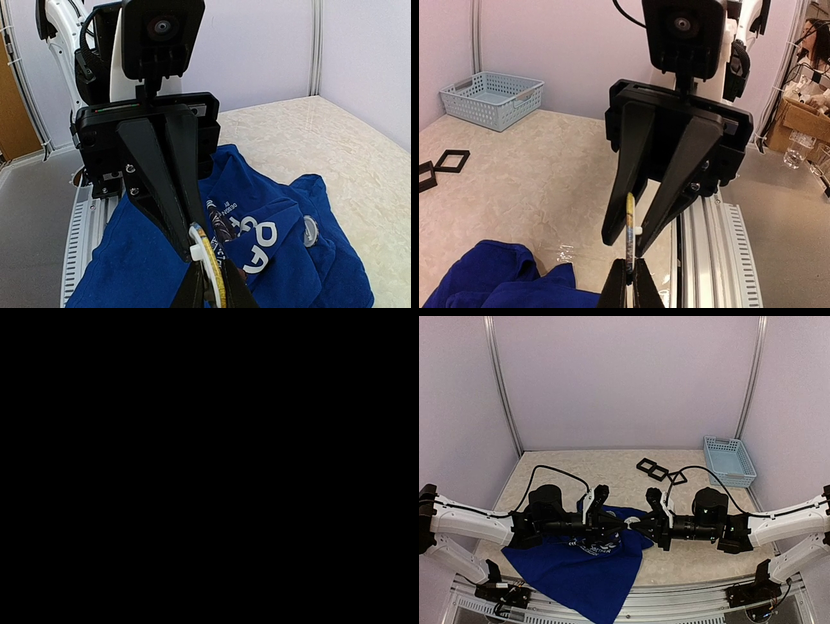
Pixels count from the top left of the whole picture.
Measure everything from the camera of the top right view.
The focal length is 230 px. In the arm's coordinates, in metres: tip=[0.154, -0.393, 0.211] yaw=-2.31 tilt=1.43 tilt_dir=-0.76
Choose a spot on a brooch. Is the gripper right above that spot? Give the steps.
Brooch: at (630, 221)
Going straight down, the gripper lands at: (624, 268)
Offset right in the picture ≈ 0.000 m
Offset up in the picture ≈ 0.009 m
Picture right, in the arm's axes = (cos(yaw), sin(yaw)) = (cos(-2.31), sin(-2.31)) = (-0.674, -0.739)
Picture up, in the arm's axes = (-sin(yaw), cos(yaw)) = (0.739, -0.674)
Move = offset right · picture right + offset up · picture up = 0.000 · (-0.674, -0.739) + 0.009 · (0.739, -0.674) = (0.007, -0.006) m
Goal = tip + move = (0.154, -0.393) + (0.007, -0.006) = (0.161, -0.399) m
Distance to move = √(0.007² + (-0.006)²) = 0.009 m
Lined up (within 0.02 m)? 0.009 < 0.02, so yes
